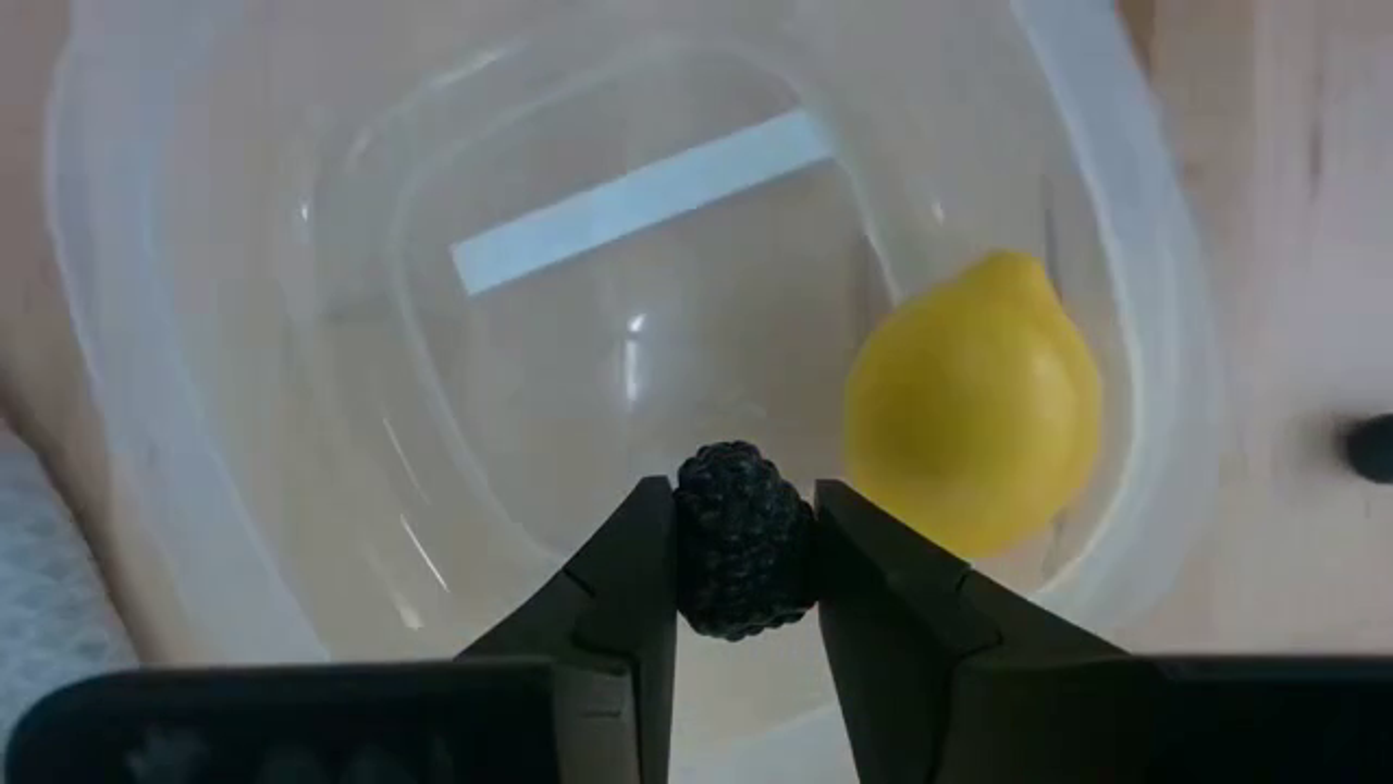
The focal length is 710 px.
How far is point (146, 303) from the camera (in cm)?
17.0
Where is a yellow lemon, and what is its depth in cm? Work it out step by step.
Position in the image: (974, 403)
Opposite edges: (905, 300), (1037, 531)
Size in the image = √((1037 - 905)² + (531 - 300)²) = 266 px
Physical size ≈ 4.5 cm
Depth = focal length × physical size / size in the image = 710 × 4.5 / 266 = 12.0 cm
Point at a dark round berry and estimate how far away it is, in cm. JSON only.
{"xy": [743, 541], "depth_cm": 9.5}
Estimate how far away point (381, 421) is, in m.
0.165
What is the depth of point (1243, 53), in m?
0.150
